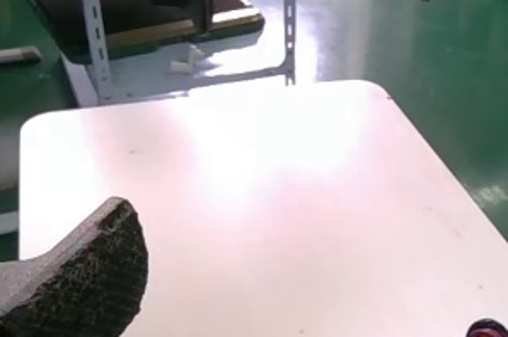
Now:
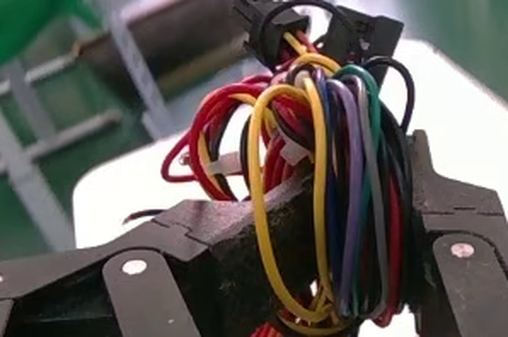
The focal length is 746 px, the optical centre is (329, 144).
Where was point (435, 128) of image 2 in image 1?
[380, 165]
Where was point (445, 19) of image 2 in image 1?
[385, 56]
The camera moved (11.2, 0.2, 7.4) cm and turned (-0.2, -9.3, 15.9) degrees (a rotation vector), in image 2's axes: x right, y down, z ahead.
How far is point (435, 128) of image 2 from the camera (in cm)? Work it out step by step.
Same point in image 1: (380, 165)
Lens distortion: small
With the camera's turn undone = (380, 165) rotated by (0.2, 9.3, -15.9) degrees = (506, 131)
Disparity in x = 506 - 435 = 71 px
Pixels from centre = 506 - 329 = 177 px
Depth = (focal length × move right - pixels from centre × move ahead) / disparity = (746 × 11.2 - 177 × 7.4) / 71 = (8355.2 - 1309.8) / 71 = 7045.4 / 71 = 99.2 cm
